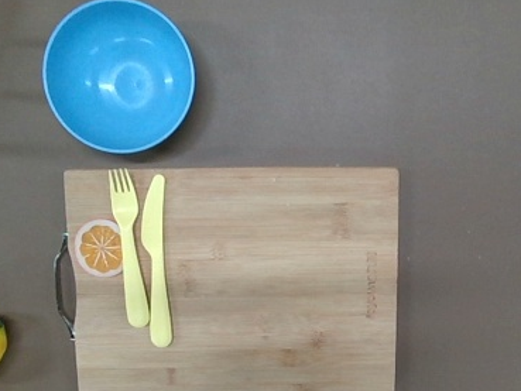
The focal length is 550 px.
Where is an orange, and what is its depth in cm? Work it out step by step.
Pixel: (98, 242)
Edge pixels: (97, 219), (97, 275)
Apparent size = 275 - 219 = 56 px
Real size ~ 5.7 cm
Distance from the camera = focal length * real size / apparent size = 550 * 5.7 / 56 = 56.0 cm
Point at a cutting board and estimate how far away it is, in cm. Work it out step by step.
Pixel: (284, 254)
Edge pixels: (75, 283), (396, 283)
Apparent size = 396 - 75 = 321 px
Real size ~ 32.4 cm
Distance from the camera = focal length * real size / apparent size = 550 * 32.4 / 321 = 55.5 cm
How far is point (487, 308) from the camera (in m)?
0.575
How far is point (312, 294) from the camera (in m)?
0.556
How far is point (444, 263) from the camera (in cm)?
56.7
